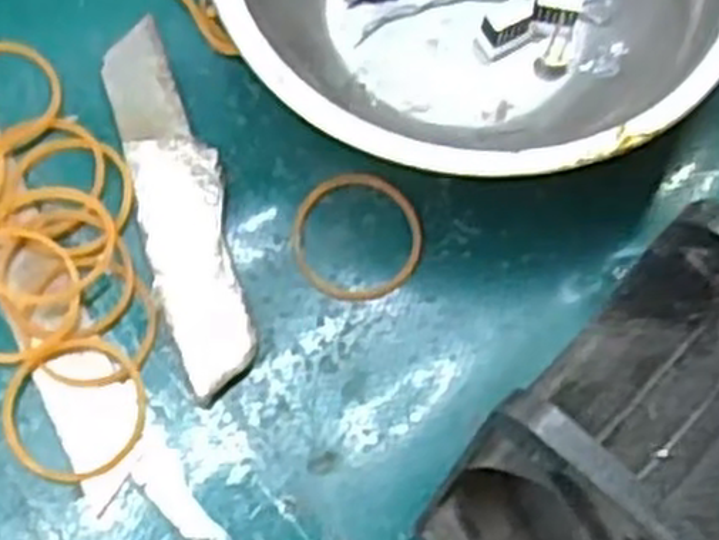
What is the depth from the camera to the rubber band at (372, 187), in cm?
25.4
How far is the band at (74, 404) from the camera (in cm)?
23.8
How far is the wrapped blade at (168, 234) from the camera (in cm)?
25.6
